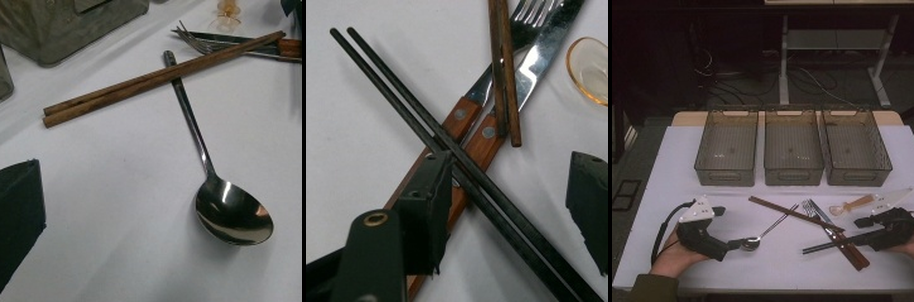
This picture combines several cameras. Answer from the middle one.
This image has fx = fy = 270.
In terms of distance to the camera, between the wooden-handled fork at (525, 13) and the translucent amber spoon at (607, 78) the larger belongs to the wooden-handled fork.
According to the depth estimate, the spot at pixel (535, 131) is 13.4 centimetres from the camera.
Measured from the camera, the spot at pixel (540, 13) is 15.6 centimetres away.
